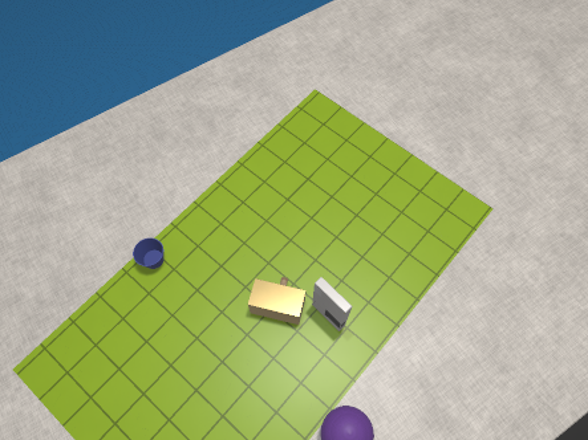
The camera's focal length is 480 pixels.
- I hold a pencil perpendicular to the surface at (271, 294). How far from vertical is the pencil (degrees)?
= 0
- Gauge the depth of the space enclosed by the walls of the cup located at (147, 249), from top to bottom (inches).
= 1.1
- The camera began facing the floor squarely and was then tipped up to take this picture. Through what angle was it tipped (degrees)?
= 26
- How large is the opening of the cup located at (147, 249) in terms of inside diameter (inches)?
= 1.7
